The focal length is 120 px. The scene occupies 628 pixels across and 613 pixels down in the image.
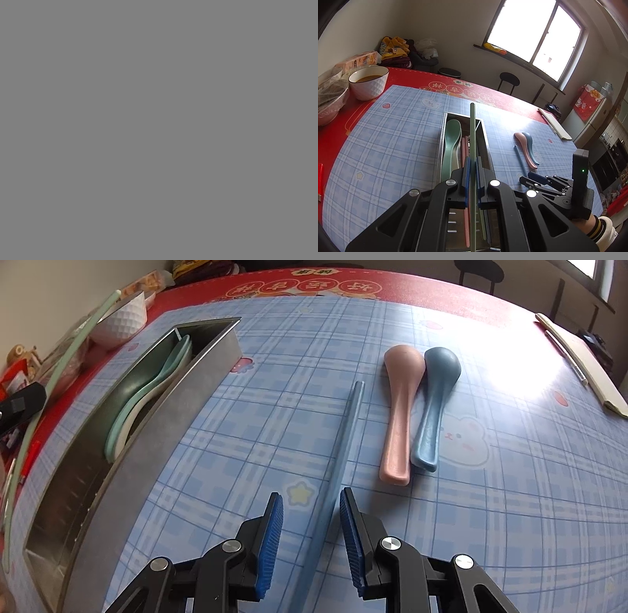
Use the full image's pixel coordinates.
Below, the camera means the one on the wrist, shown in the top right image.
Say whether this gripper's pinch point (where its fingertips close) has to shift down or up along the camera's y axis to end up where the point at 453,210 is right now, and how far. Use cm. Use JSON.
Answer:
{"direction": "down", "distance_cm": 9.3}

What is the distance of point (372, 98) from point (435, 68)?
1020 millimetres

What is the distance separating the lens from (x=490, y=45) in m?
1.011

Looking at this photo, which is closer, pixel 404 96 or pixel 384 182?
pixel 384 182

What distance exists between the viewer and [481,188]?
7.4 cm

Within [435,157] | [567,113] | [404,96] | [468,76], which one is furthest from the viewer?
[567,113]

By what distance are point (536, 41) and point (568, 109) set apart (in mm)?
1356

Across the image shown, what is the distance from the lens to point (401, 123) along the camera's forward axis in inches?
9.67

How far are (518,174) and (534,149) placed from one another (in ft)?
0.465

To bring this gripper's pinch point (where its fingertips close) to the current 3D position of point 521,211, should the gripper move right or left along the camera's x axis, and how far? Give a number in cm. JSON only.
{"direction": "right", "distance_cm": 3.1}

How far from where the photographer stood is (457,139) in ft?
0.792

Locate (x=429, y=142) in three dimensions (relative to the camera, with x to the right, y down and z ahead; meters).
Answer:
(-0.090, 0.027, 0.239)

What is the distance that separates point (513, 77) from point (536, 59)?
1.821ft

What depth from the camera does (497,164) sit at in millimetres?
256

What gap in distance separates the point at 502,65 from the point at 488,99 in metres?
0.918

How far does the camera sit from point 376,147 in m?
0.177

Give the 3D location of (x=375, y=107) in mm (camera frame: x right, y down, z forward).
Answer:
(-264, -58, 245)

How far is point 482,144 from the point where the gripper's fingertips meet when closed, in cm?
11.7

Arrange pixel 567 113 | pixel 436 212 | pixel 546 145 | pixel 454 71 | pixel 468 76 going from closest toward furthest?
1. pixel 436 212
2. pixel 546 145
3. pixel 454 71
4. pixel 468 76
5. pixel 567 113

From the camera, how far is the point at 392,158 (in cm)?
18.0

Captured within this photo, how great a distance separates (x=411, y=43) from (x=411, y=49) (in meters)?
0.126

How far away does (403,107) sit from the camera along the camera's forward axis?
286 millimetres

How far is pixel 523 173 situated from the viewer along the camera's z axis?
25.8cm

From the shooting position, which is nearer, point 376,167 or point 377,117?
point 376,167

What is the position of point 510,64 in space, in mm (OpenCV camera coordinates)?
(429, -723, 1161)

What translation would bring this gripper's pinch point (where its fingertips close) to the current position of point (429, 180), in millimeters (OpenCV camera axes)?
(-72, 52, 49)
